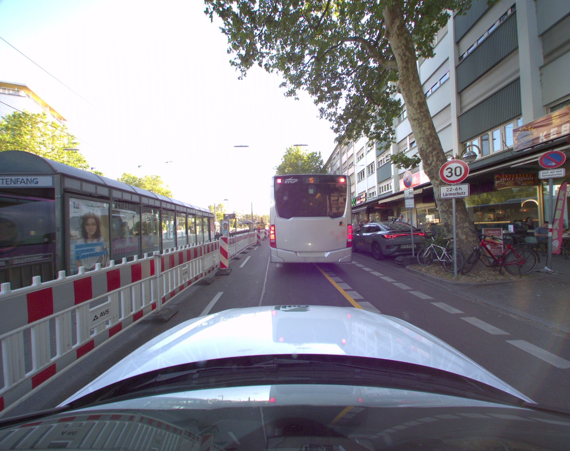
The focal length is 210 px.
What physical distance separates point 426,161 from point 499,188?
7305 mm

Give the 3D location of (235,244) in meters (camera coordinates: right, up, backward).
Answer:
(-2.51, -0.92, -10.07)

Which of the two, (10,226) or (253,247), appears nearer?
(10,226)

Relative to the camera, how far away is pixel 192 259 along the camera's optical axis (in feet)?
16.9

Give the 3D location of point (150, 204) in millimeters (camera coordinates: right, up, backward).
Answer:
(-5181, 740, -7984)

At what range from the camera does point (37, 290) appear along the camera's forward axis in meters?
4.03

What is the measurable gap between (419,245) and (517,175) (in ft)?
16.0

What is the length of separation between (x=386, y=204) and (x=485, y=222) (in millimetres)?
7458

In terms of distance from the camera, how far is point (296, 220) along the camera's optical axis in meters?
6.39

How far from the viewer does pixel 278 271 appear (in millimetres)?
6165

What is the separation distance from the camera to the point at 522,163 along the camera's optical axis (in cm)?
725

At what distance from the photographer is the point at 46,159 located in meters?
4.66

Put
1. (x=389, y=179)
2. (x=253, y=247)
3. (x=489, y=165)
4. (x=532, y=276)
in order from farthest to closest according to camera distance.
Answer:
(x=389, y=179) → (x=253, y=247) → (x=489, y=165) → (x=532, y=276)

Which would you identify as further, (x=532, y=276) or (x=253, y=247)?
(x=253, y=247)

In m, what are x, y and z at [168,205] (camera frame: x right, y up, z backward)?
(-5.32, 0.81, -9.43)

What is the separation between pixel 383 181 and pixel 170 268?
71.8 feet

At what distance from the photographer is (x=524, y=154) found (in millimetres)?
7282

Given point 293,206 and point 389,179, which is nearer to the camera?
point 293,206

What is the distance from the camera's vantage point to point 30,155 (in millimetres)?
4558

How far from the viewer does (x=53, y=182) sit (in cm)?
455

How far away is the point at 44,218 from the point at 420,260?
11849 millimetres

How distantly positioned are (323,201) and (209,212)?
38.7ft

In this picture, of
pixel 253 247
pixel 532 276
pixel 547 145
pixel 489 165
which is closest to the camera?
pixel 532 276
